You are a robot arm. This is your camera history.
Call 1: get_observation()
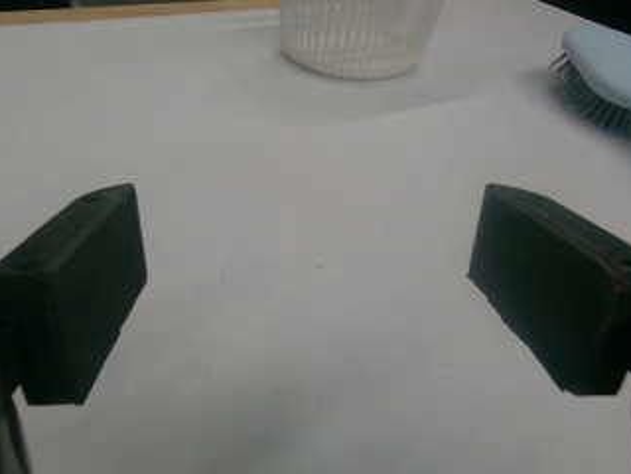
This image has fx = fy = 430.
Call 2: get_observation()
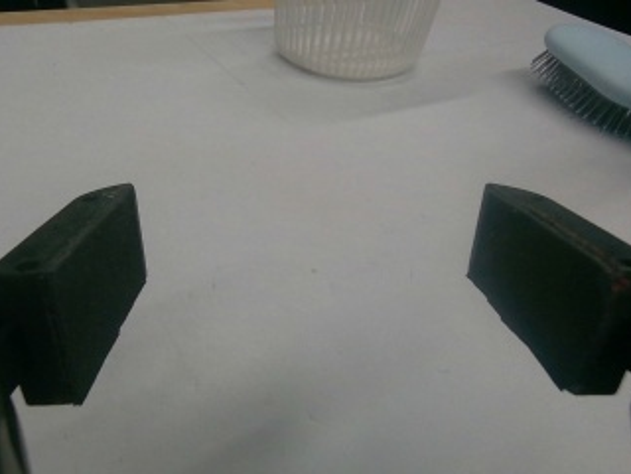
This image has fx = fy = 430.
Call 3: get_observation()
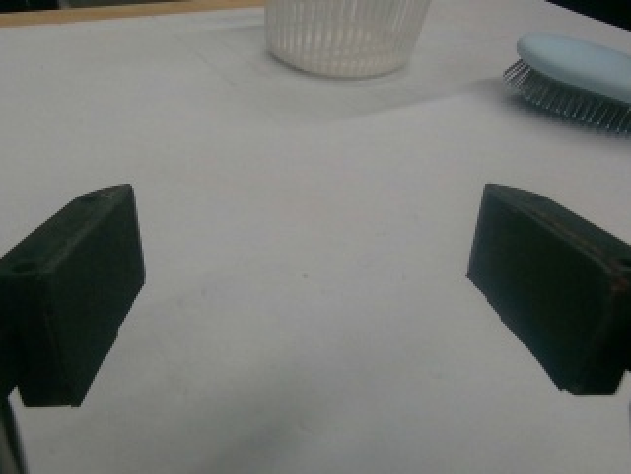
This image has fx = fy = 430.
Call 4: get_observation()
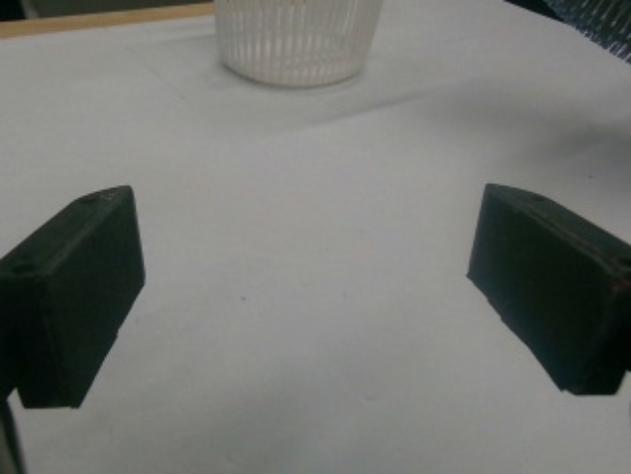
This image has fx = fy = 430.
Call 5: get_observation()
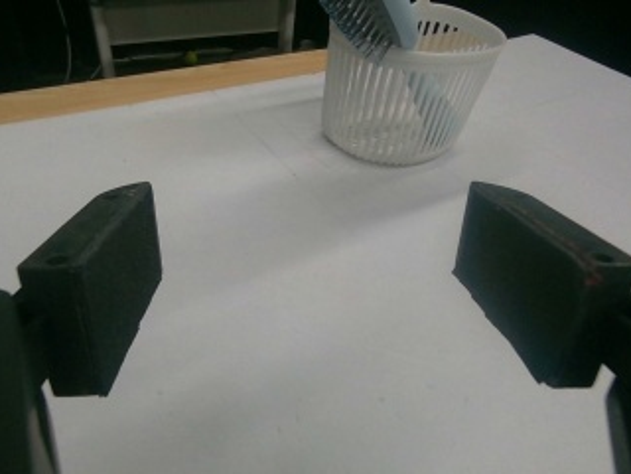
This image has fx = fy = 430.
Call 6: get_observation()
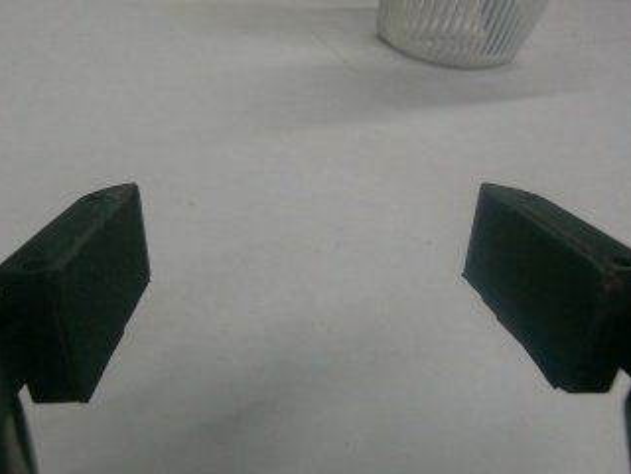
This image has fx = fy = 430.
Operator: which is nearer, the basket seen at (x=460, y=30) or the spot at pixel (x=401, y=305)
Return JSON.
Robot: {"estimate": "spot at pixel (x=401, y=305)"}
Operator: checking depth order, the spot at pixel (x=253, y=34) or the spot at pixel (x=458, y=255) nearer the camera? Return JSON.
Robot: {"estimate": "spot at pixel (x=458, y=255)"}
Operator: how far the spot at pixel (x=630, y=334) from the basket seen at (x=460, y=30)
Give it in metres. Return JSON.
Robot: {"estimate_m": 0.296}
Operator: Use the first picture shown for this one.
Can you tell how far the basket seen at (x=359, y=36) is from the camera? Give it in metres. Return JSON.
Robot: {"estimate_m": 0.310}
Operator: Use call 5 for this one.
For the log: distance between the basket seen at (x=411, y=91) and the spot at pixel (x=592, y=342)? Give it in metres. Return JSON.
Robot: {"estimate_m": 0.258}
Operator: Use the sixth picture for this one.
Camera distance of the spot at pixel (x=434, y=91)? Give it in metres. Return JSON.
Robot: {"estimate_m": 0.303}
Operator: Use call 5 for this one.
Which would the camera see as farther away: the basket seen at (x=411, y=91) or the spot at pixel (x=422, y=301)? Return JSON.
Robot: {"estimate": "basket seen at (x=411, y=91)"}
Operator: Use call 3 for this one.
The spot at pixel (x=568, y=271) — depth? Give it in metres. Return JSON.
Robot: {"estimate_m": 0.078}
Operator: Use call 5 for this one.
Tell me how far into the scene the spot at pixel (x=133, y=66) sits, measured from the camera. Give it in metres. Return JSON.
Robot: {"estimate_m": 1.875}
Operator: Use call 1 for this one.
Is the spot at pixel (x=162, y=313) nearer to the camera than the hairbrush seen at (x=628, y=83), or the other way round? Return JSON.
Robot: {"estimate": "spot at pixel (x=162, y=313)"}
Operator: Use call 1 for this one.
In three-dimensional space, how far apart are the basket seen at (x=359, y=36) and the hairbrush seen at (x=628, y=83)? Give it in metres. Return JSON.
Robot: {"estimate_m": 0.193}
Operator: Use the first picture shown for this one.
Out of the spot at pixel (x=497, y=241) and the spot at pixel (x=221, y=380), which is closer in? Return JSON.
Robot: {"estimate": "spot at pixel (x=497, y=241)"}
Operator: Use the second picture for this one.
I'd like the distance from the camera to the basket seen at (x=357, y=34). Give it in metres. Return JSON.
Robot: {"estimate_m": 0.305}
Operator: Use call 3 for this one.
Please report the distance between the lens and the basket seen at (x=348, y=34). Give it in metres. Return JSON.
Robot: {"estimate_m": 0.303}
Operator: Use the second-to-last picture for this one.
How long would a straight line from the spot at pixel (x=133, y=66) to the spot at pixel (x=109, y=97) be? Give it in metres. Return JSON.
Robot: {"estimate_m": 1.709}
